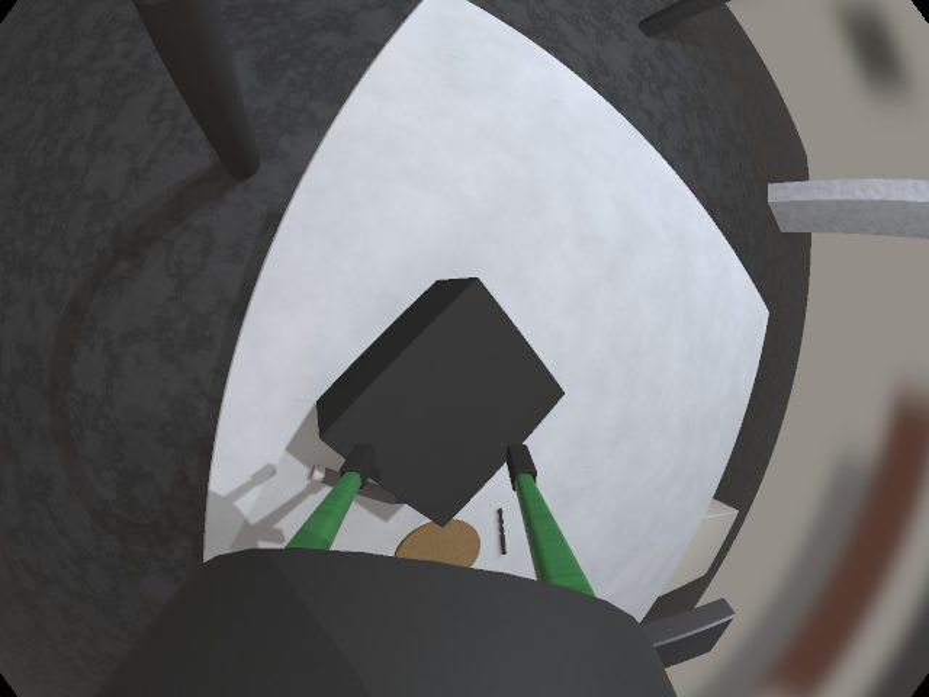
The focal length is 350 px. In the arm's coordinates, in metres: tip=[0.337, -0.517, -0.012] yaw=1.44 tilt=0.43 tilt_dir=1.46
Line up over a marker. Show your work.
Marker: at (369, 490)
Spot straight below the gripper: (390, 395)
Offset right in the picture ~ -0.011 m
Offset up in the picture ~ -0.105 m
Picture right, in the arm's axes = (cos(yaw), sin(yaw)) = (cos(1.44), sin(1.44)) = (0.130, 0.991)
Picture up, in the arm's axes = (-sin(yaw), cos(yaw)) = (-0.991, 0.130)
Move = offset right * picture right + offset up * picture up = -0.011 * (0.130, 0.991) + (-0.105) * (-0.991, 0.130) = (0.103, -0.025) m
New position = tip + move = (0.337, -0.517) + (0.103, -0.025) = (0.440, -0.542) m
Length of the move = sqrt(0.103**2 + (-0.025)**2) = 0.106 m
Lined up already (within 0.02 m)? 0.106 >= 0.02, so no
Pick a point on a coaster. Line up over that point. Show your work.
Coaster: at (442, 543)
Spot straight below the gripper: (390, 395)
Offset right in the picture ~ 0.057 m
Offset up in the picture ~ -0.198 m
Picture right, in the arm's axes = (cos(yaw), sin(yaw)) = (cos(1.44), sin(1.44)) = (0.130, 0.991)
Picture up, in the arm's axes = (-sin(yaw), cos(yaw)) = (-0.991, 0.130)
Move = offset right * picture right + offset up * picture up = 0.057 * (0.130, 0.991) + (-0.198) * (-0.991, 0.130) = (0.204, 0.031) m
New position = tip + move = (0.337, -0.517) + (0.204, 0.031) = (0.541, -0.486) m
Length of the move = sqrt(0.204**2 + 0.031**2) = 0.206 m
Lined up already (within 0.02 m)? 0.206 >= 0.02, so no
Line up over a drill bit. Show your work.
Drill bit: at (502, 535)
Spot straight below the gripper: (390, 395)
Offset right in the picture ~ 0.132 m
Offset up in the picture ~ -0.211 m
Picture right, in the arm's axes = (cos(yaw), sin(yaw)) = (cos(1.44), sin(1.44)) = (0.130, 0.991)
Picture up, in the arm's axes = (-sin(yaw), cos(yaw)) = (-0.991, 0.130)
Move = offset right * picture right + offset up * picture up = 0.132 * (0.130, 0.991) + (-0.211) * (-0.991, 0.130) = (0.226, 0.103) m
New position = tip + move = (0.337, -0.517) + (0.226, 0.103) = (0.563, -0.414) m
Length of the move = sqrt(0.226**2 + 0.103**2) = 0.248 m
Lined up already (within 0.02 m)? 0.248 >= 0.02, so no
